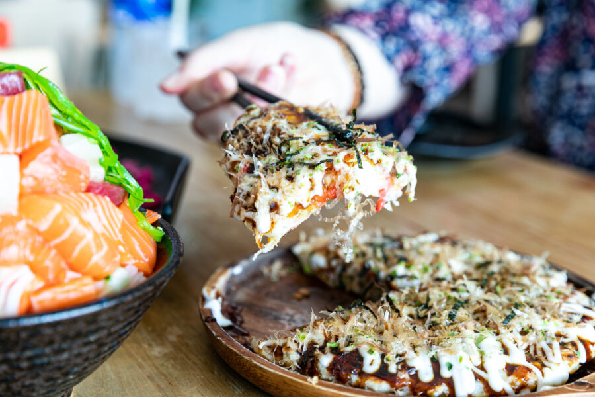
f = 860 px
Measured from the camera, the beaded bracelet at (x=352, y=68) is 0.65 m away.
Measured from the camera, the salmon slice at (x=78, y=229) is 0.32 m away.
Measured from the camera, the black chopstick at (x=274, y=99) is 0.45 m away.
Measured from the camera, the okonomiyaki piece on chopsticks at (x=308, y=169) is 0.38 m away.
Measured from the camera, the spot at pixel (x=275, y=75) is 0.54 m away.
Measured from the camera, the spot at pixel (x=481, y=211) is 0.64 m away.
